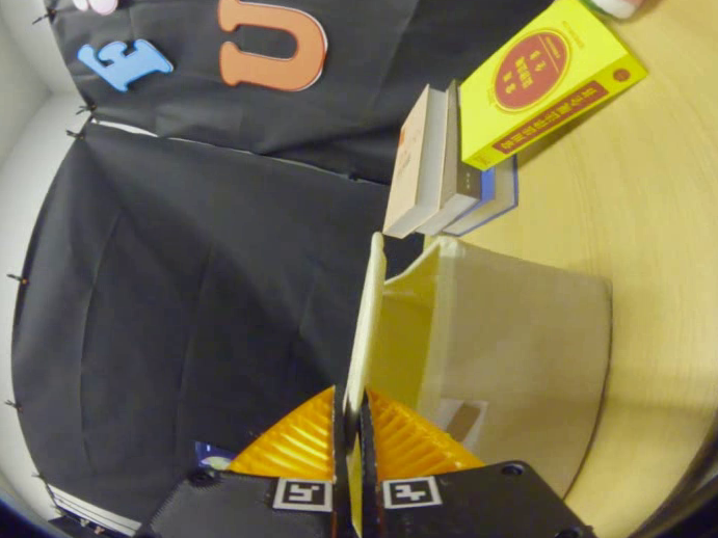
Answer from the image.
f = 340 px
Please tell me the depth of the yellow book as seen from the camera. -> The yellow book sits about 25.3 cm away.
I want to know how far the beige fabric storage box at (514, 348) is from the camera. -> About 16.8 cm from the camera.
